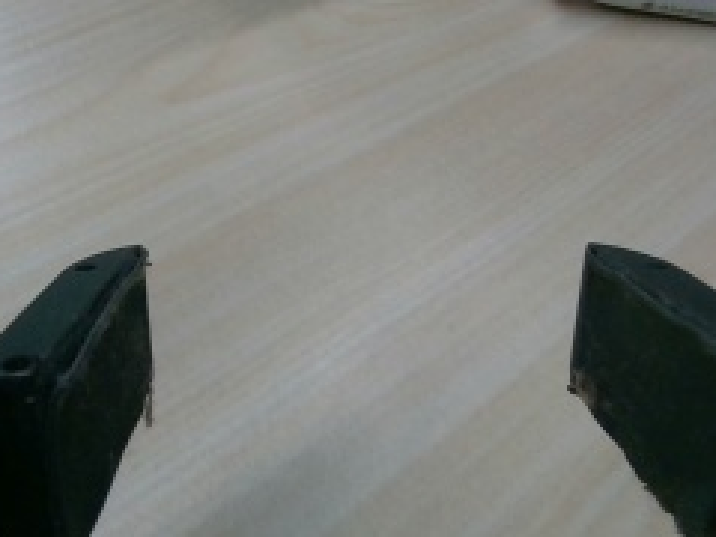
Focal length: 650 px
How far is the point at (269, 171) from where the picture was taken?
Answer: Depth: 19.4 cm.
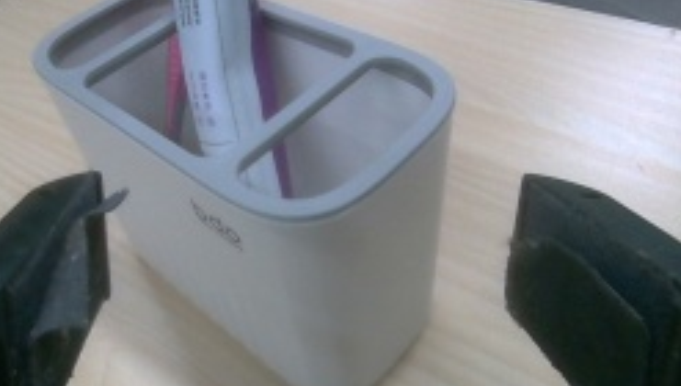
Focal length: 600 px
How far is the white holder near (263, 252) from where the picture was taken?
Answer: Depth: 16.4 cm.
